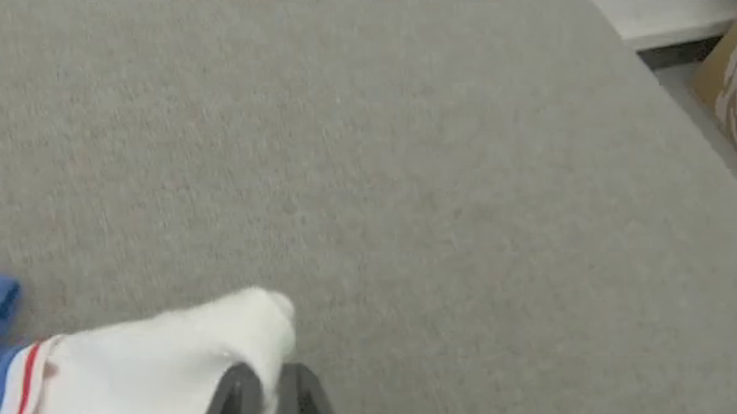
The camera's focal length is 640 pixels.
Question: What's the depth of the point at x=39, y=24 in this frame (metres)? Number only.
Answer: 0.290

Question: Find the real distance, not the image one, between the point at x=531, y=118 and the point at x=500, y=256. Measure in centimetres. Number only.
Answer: 7.9

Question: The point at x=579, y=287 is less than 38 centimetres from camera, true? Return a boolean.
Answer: true

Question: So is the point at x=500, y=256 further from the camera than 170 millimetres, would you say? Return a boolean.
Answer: true

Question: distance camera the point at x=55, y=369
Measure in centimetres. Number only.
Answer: 14.6

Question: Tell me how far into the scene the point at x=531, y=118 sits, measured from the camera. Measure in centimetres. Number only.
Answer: 30.1

